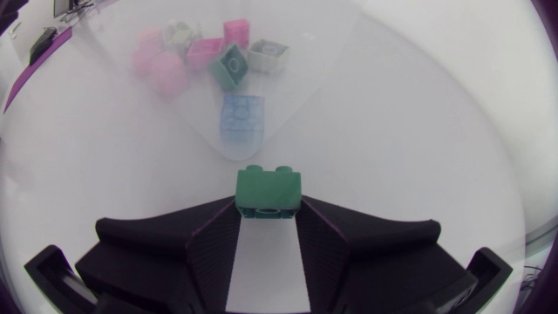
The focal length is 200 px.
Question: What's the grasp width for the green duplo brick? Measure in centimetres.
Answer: 3.1 centimeters

